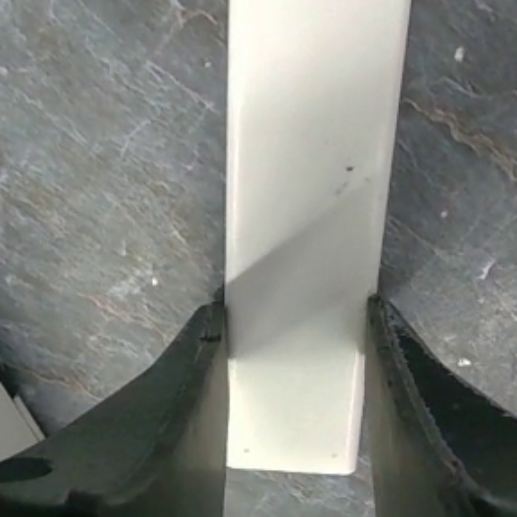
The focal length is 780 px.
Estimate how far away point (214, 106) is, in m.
0.13
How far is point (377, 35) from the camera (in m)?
0.12
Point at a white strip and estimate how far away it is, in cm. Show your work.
Pixel: (318, 6)
Endpoints: (229, 129), (394, 135)
Size in pixels = sqrt((394 - 229)**2 + (135 - 129)**2) = 165 px
Physical size ~ 2.8 cm
Distance = focal length * physical size / size in pixels = 780 * 2.8 / 165 = 13.2 cm
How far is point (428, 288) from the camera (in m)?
0.15
